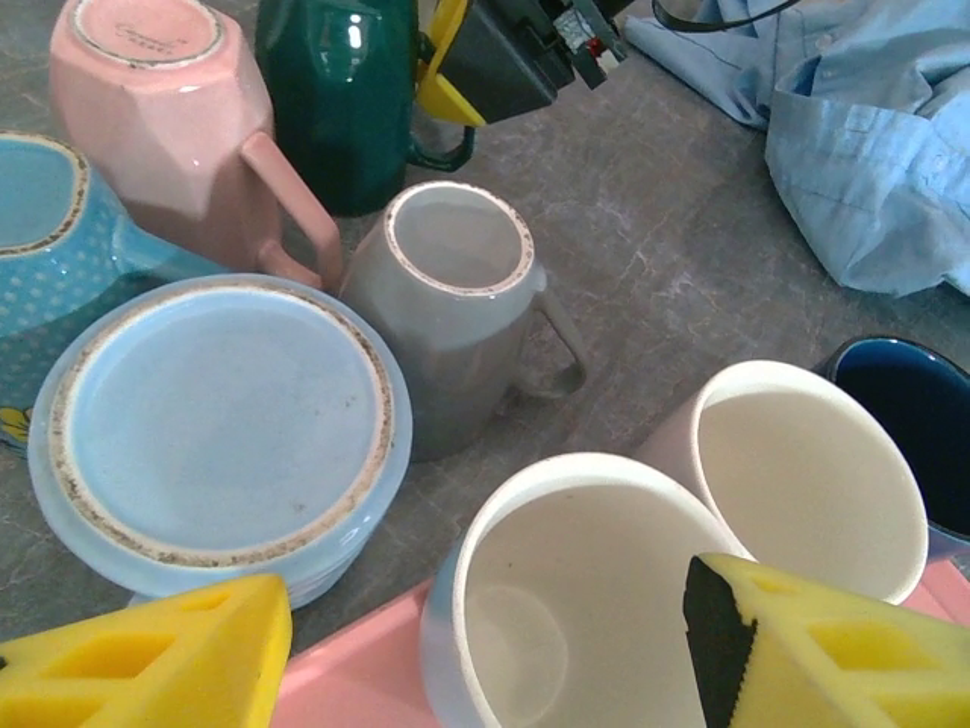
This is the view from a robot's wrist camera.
Input: Is the cream mug at (802, 486) lost if only the right half of the frame is kept?
(a) no
(b) yes
Output: a
Input: If the camera swivels sideways, in which direction, right or left, is the cream mug at (802, 486) lost before it is ever centred?
(a) left
(b) right
Output: a
Input: Compared with the grey mug at (455, 304), does the cream mug at (802, 486) have more room between it and the photo's top edge?
(a) no
(b) yes
Output: b
Input: If the upturned blue bowl at (220, 426) were nudged toward the picture's centre line, which way would it travel, right or left?
(a) left
(b) right
Output: b
Input: In the camera image, is it false that the navy mug at (910, 402) isn't on the grey mug at (455, 304)'s left?
(a) yes
(b) no
Output: b
